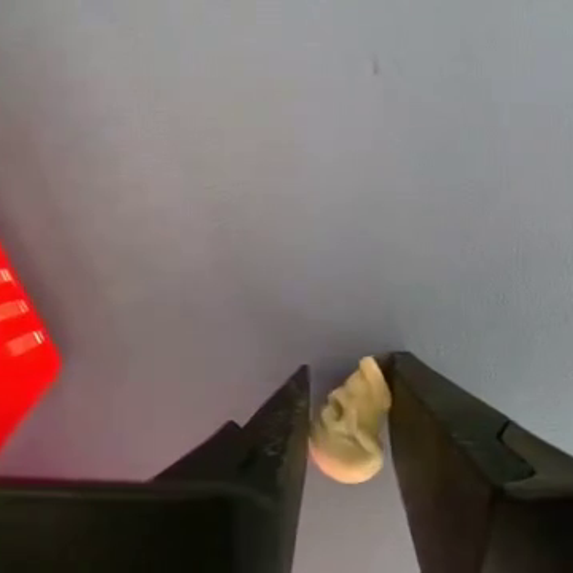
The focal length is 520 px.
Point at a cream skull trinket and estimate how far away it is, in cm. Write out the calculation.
Location: (352, 425)
Endpoints: (319, 415), (385, 423)
Size in the image = √((385 - 319)² + (423 - 415)²) = 66 px
Physical size ≈ 1.2 cm
Distance from the camera = focal length · physical size / size in the image = 520 · 1.2 / 66 = 9.5 cm
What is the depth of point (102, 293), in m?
0.11
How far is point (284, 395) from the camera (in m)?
0.08
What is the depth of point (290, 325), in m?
0.11
